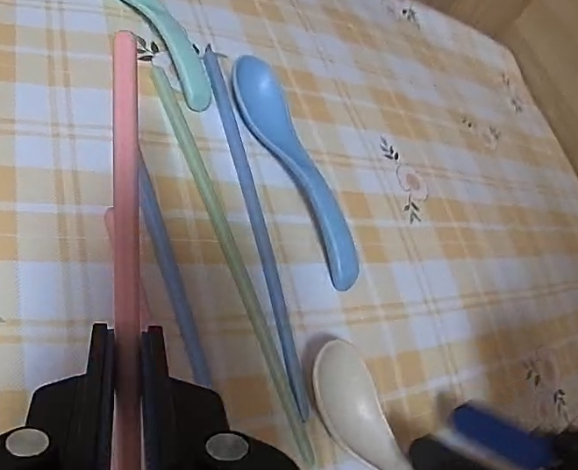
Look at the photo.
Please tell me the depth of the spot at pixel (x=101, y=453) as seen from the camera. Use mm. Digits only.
76
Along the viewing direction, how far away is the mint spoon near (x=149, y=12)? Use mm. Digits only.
300
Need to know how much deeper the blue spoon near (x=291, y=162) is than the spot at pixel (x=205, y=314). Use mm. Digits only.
59
